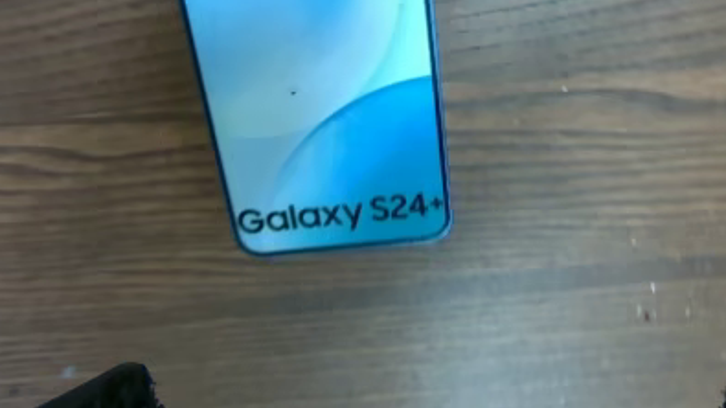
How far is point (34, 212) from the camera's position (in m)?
0.22

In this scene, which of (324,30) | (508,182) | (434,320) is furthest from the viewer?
(434,320)

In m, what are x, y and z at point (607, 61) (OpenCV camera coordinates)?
(0.081, -0.047, 0.188)

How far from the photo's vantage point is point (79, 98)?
20.7 centimetres

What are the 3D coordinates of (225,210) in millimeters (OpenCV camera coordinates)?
(-47, 2, 219)

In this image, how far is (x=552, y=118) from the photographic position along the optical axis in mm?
197

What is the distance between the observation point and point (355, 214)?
206 mm

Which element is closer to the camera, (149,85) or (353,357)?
(149,85)

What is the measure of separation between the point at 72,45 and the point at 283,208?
8.3 cm

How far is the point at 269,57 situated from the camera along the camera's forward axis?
18.9cm

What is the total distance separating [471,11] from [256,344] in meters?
0.15

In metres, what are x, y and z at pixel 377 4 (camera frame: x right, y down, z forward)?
(0.005, -0.060, 0.179)

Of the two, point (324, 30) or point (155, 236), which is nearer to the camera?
point (324, 30)

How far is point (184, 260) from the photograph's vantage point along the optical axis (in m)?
0.23

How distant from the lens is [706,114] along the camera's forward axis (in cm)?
19.1

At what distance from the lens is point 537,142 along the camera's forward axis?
20.0 centimetres

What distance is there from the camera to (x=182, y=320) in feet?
0.78

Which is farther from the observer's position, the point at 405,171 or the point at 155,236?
the point at 155,236

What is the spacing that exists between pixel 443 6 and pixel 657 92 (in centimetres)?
7.8

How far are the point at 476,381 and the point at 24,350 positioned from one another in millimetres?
173

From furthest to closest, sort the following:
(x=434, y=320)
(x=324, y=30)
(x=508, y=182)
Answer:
(x=434, y=320) → (x=508, y=182) → (x=324, y=30)

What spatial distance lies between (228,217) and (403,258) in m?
0.06

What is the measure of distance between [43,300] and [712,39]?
0.834 feet
